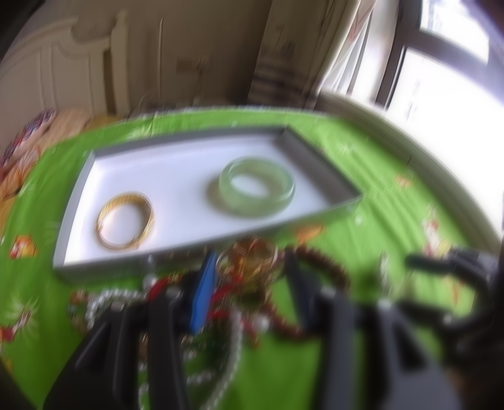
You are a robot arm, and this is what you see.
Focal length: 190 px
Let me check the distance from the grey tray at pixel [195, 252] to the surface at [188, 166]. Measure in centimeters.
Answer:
13
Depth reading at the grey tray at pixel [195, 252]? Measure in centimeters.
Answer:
13
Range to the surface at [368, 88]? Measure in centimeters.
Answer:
65
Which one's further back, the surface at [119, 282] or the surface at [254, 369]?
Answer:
surface at [119, 282]
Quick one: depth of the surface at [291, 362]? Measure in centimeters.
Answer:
10
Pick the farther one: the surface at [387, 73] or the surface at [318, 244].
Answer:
surface at [387, 73]
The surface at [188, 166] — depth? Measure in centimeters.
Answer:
22
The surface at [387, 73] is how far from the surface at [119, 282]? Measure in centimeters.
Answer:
112
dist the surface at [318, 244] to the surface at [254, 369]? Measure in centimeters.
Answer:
12
